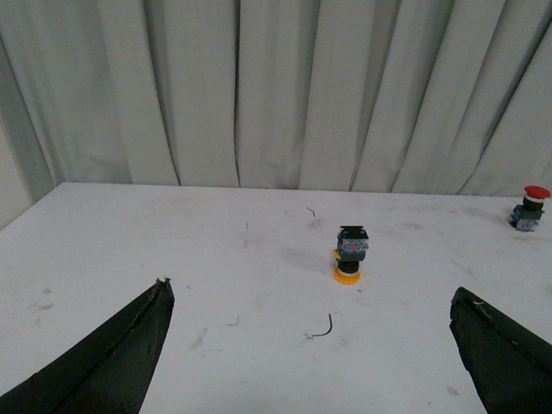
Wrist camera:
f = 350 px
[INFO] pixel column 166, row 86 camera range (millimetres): 587
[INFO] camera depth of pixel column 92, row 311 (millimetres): 423
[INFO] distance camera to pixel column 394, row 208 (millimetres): 665
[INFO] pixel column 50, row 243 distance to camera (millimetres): 540
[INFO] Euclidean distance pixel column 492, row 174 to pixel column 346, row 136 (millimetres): 316
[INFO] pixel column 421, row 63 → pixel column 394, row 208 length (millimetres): 259
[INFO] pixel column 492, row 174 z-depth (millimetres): 685
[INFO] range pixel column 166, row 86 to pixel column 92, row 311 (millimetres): 378
